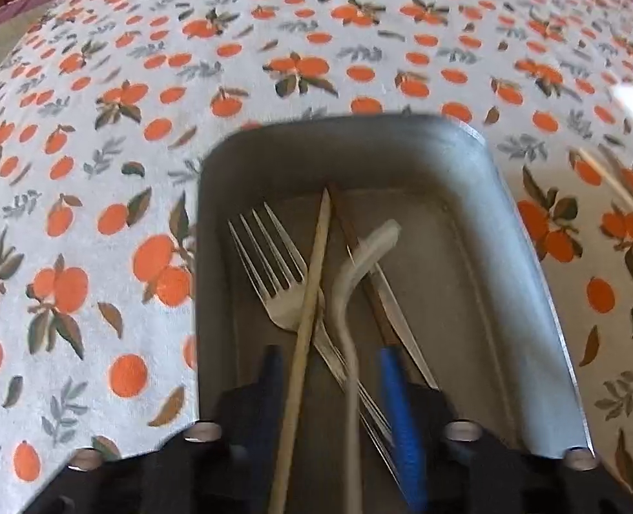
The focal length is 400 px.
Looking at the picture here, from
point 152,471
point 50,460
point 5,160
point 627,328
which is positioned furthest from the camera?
point 5,160

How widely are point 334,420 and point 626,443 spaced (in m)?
0.151

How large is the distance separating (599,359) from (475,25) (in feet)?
1.032

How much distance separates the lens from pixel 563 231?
19.8 centimetres

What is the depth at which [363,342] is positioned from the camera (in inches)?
6.72

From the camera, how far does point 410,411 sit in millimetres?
87

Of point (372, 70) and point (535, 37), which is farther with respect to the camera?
point (535, 37)

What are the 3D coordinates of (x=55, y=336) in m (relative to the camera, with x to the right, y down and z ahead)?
(-0.139, 0.042, 0.176)

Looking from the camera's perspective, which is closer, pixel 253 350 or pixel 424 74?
pixel 253 350

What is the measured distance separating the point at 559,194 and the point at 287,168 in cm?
16.6

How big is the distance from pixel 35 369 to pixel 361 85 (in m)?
0.272

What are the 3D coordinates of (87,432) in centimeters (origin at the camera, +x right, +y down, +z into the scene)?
(-11.0, 8.3, 15.2)

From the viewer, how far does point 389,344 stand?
0.555 feet

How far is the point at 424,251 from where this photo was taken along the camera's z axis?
0.629 ft

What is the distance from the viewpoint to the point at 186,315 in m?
0.182

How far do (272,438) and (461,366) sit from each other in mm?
106

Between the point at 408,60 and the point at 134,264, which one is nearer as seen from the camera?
the point at 134,264

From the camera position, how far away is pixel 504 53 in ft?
0.943

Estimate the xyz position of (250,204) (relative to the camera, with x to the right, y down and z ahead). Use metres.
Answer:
(-0.031, -0.024, 0.182)

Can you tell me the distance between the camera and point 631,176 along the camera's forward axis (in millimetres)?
219

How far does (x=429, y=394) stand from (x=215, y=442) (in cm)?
5.3

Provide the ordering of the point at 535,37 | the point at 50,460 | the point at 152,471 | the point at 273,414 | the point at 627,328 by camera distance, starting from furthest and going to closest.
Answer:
1. the point at 535,37
2. the point at 627,328
3. the point at 50,460
4. the point at 273,414
5. the point at 152,471

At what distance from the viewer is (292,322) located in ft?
0.573
